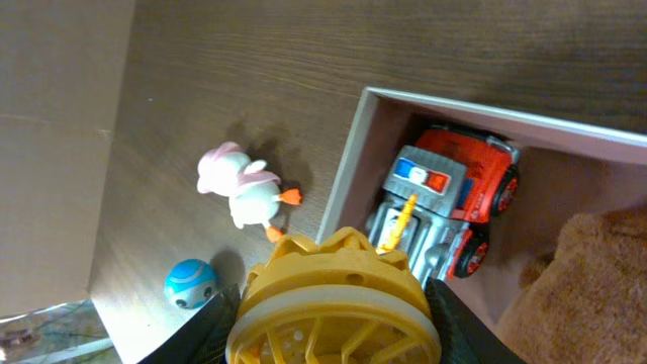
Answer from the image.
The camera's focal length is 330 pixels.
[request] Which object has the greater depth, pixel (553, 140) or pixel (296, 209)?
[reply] pixel (296, 209)
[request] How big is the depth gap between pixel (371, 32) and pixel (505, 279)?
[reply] 3.4 inches
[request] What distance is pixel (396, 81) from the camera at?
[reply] 10.7 inches
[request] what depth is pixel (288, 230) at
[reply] 13.4 inches
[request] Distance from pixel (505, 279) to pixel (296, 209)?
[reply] 7.6 inches
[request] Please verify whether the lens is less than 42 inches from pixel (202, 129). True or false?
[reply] true
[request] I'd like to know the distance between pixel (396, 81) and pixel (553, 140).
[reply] 5.5 inches
